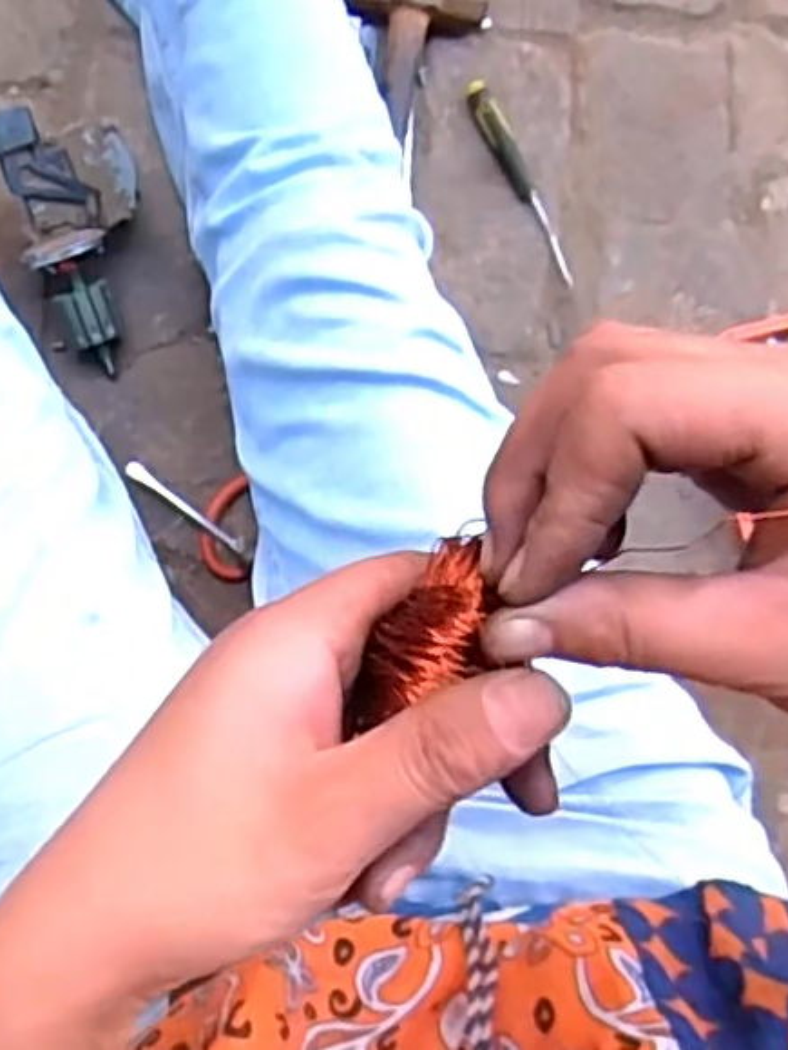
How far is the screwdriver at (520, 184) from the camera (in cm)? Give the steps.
Edge pixels: (470, 82), (574, 288)
True size across the view ≈ 16.1 cm
Size in the image = √((574 − 470)² + (288 − 82)²) = 231 px
Focal length ≈ 1090 px
Depth = focal length × true size ÷ size in the image = 1090 × 16.1 ÷ 231 = 76.0 cm
